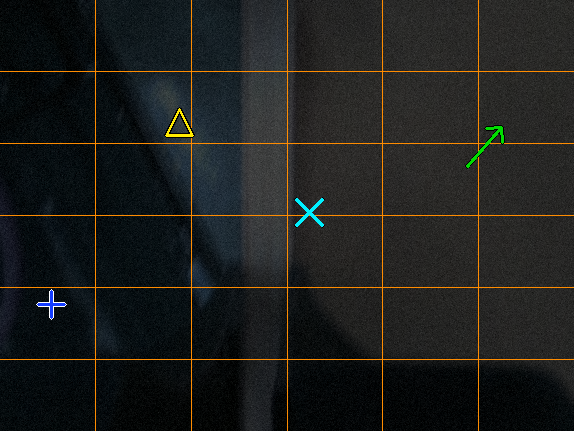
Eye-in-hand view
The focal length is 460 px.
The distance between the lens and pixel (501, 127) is 19.3 centimeters.
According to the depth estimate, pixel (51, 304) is 23.9 centimeters from the camera.
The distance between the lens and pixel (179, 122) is 22.4 centimeters.
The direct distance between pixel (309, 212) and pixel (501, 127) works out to 8.9 centimeters.
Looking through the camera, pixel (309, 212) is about 21.1 centimeters away.
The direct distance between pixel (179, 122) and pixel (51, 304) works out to 11.6 centimeters.
